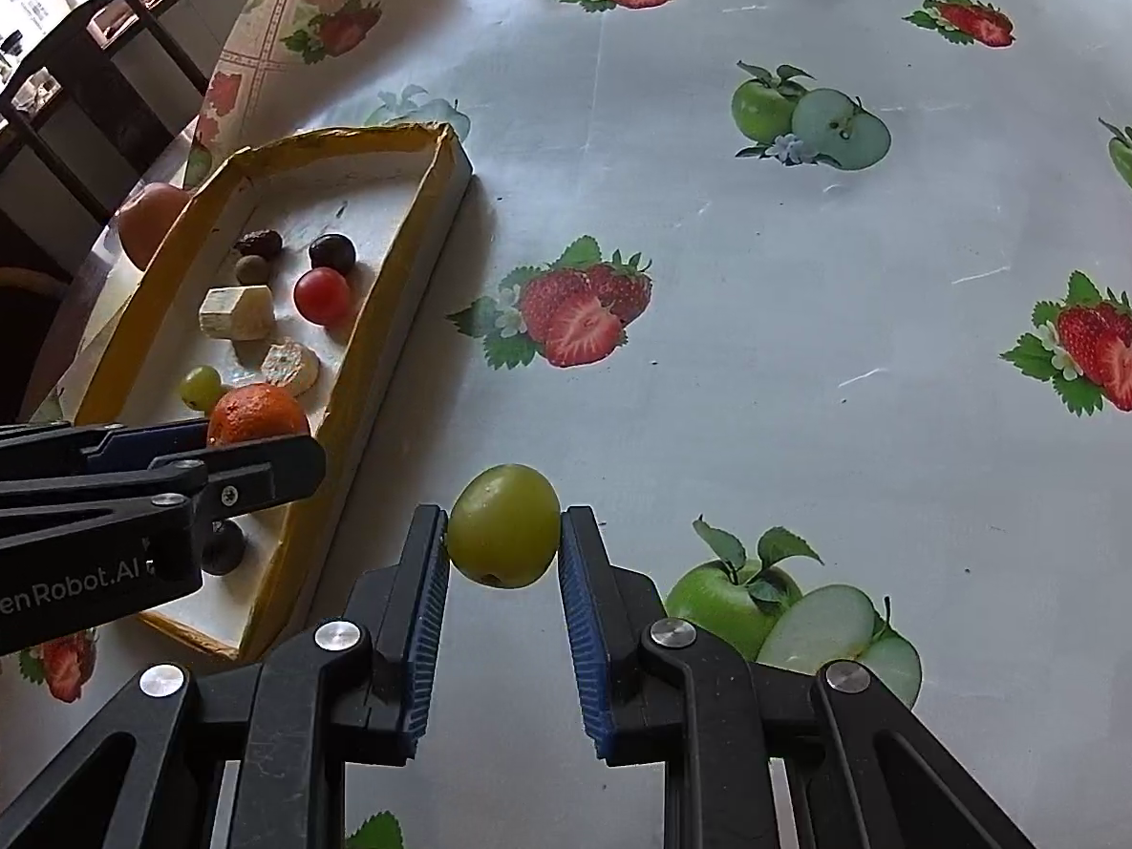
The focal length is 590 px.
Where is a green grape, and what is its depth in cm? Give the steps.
Location: (503, 525)
Edges: (501, 589), (507, 464)
Size in pixels = √((507 − 501)² + (589 − 464)²) = 125 px
Real size ≈ 2.6 cm
Distance from the camera = focal length × real size / size in pixels = 590 × 2.6 / 125 = 12.3 cm
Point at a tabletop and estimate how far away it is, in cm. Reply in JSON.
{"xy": [817, 307], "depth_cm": 21.9}
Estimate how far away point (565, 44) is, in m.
0.344
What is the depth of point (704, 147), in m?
0.283
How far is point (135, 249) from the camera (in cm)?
38.4
